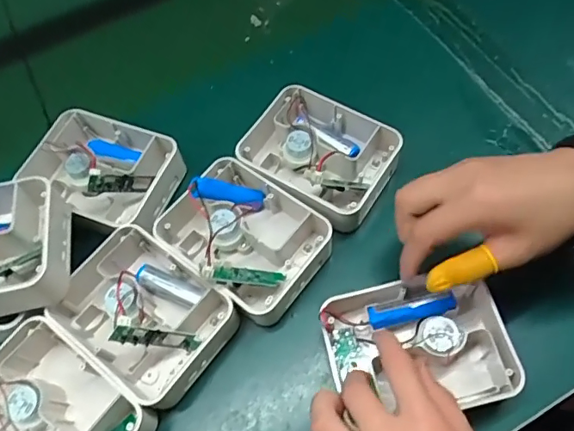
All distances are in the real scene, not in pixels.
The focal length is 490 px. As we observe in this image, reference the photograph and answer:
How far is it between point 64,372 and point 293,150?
10.39 inches

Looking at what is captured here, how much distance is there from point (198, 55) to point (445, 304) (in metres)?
0.375

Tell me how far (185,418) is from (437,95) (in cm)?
42.7

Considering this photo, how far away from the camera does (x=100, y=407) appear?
15.08 inches

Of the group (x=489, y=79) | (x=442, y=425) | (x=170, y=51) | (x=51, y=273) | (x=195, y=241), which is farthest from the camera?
(x=170, y=51)

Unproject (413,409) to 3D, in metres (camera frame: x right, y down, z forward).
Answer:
(0.074, 0.114, 0.285)

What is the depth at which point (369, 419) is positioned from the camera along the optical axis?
0.979 ft

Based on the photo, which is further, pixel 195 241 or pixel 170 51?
pixel 170 51

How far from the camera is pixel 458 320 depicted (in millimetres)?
386

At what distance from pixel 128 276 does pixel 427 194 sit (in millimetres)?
243

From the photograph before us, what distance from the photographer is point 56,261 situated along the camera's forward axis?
0.388 metres

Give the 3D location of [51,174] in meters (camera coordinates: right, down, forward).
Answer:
(-0.219, -0.039, 0.467)

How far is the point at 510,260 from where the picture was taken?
1.037 feet

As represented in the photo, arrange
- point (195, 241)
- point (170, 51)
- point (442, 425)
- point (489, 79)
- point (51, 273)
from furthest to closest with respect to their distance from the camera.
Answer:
point (170, 51) > point (489, 79) > point (195, 241) > point (51, 273) > point (442, 425)

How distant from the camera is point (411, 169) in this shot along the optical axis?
1.940ft

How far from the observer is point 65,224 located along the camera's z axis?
0.416 metres

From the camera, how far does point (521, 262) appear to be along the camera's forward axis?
318mm

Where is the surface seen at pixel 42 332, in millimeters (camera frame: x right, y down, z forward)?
(-189, 91, 390)

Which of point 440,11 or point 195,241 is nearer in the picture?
point 195,241

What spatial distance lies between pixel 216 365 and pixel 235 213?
0.125m

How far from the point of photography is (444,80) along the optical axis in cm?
54.4

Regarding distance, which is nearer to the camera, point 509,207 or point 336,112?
point 509,207
